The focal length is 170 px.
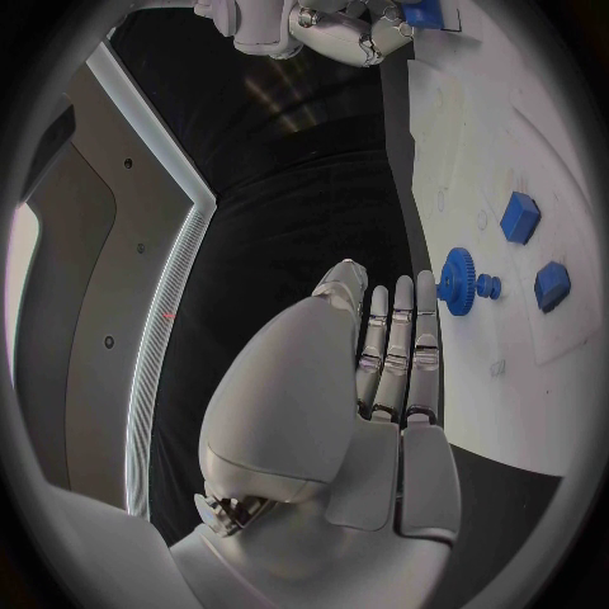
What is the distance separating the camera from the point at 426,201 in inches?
8.27

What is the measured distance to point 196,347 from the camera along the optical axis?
106.1cm

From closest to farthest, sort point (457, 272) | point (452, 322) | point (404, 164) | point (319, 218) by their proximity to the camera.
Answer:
point (457, 272) < point (452, 322) < point (404, 164) < point (319, 218)

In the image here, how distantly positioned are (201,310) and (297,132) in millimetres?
1255

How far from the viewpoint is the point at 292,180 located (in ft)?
3.771

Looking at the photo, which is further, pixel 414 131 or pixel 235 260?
pixel 235 260

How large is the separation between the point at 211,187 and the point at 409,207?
1954mm

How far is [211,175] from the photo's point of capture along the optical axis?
4.645 ft

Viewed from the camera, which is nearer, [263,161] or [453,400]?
[453,400]

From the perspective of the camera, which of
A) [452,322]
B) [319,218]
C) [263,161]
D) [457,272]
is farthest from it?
[263,161]

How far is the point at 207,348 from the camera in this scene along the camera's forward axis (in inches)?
39.61

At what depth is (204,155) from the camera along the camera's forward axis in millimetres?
1216

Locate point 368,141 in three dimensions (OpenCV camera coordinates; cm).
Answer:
(42.1, -88.1, 92.1)

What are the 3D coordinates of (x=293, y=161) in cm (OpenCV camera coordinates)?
(-10.0, -91.4, 120.0)

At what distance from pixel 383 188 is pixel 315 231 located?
435mm

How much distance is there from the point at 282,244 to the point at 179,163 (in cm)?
128.2

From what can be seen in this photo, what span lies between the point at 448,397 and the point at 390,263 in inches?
24.17

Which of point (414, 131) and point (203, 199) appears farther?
point (203, 199)

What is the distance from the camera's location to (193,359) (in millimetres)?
1035

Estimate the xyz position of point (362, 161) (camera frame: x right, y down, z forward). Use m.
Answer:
(0.363, -0.740, 0.937)

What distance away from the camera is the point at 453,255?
13.1cm

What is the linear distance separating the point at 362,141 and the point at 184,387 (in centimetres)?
185.6

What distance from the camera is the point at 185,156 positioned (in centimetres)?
115.6
